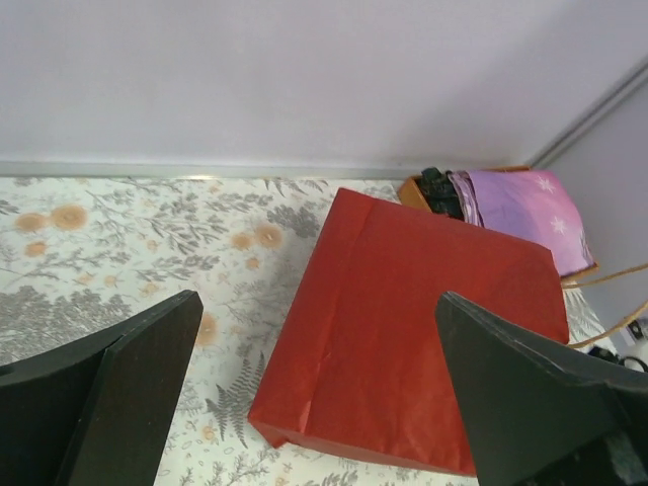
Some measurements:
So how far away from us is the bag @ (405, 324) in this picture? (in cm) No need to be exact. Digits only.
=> 37
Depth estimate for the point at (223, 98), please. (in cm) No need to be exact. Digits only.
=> 52
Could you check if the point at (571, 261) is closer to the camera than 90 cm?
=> yes
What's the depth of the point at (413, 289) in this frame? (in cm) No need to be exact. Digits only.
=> 40
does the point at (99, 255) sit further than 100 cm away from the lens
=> no
